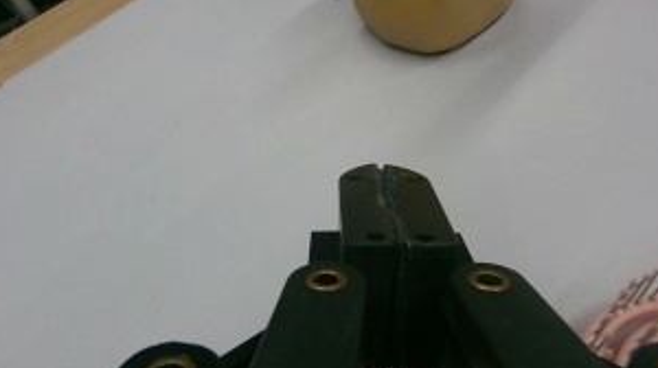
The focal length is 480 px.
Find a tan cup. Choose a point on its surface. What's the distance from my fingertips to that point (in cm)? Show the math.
Where the fingertips would meet: pixel (369, 205), depth ≈ 10.8 cm
Tan cup: pixel (428, 3), depth ≈ 20.5 cm
Forward = object depth - fingertip depth = 20.5 - 10.8 = 9.7 cm
Right of the fingertips ≈ 3.0 cm
Down from the fingertips ≈ -9.2 cm
Straight-line distance = √(forward² + right² + down²) = √(9.7² + 3.0² + (-9.2)²) = 13.7 cm
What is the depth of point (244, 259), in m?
0.18
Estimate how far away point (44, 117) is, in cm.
25.1
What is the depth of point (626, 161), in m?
0.18
